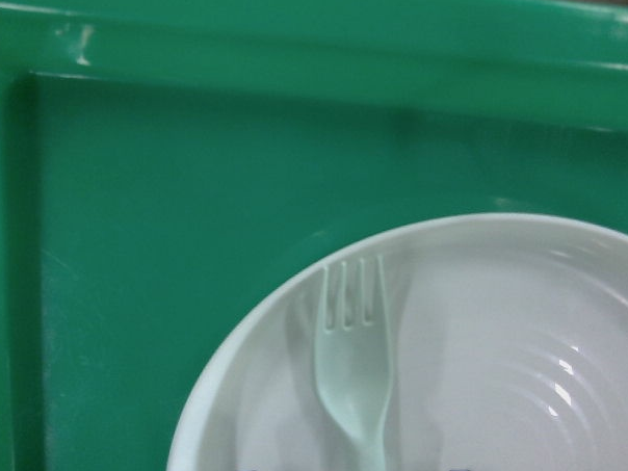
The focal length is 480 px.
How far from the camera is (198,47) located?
11.9cm

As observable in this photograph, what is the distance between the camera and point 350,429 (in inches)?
5.84

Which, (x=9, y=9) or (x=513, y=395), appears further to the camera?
(x=513, y=395)

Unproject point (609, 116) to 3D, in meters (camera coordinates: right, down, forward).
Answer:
(0.082, -0.033, 0.132)

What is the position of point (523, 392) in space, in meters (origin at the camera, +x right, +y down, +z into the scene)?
(0.065, 0.049, 0.149)

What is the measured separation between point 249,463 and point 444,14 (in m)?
0.139

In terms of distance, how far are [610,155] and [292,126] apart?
0.310 feet

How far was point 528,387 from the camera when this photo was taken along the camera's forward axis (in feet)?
0.489

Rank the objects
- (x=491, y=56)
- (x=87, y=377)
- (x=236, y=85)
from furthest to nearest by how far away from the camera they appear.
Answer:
(x=87, y=377) > (x=236, y=85) > (x=491, y=56)

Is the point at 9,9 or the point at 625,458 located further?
the point at 625,458

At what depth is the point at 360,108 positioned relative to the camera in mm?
140

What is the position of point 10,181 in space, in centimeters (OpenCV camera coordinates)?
(-9.0, -1.6, 14.3)

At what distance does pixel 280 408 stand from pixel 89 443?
0.069m

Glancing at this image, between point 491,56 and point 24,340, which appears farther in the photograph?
point 24,340

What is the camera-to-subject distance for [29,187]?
14.6 cm

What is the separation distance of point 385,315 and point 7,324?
0.115 m

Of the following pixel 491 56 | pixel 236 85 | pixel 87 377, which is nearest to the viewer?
pixel 491 56

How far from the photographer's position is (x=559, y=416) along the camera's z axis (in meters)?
0.150

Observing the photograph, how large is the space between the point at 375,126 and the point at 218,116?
4.6cm

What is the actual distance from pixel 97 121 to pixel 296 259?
7.2cm

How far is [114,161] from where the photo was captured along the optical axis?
14.6 cm

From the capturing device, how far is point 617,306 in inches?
5.67

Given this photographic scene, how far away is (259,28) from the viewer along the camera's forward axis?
11.0 cm
